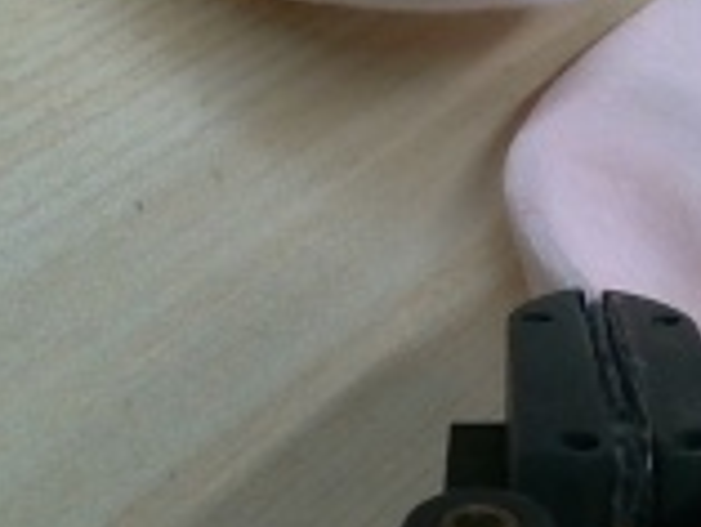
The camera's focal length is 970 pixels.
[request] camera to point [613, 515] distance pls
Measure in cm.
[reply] 7.2 centimetres or so.
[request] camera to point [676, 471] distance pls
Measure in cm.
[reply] 6.9 centimetres or so.
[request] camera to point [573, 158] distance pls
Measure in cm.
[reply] 11.6 centimetres or so.
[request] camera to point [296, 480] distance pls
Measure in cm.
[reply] 11.0 centimetres or so.
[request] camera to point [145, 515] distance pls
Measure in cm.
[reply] 10.7 centimetres or so.
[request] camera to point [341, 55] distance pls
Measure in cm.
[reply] 13.0 centimetres or so.
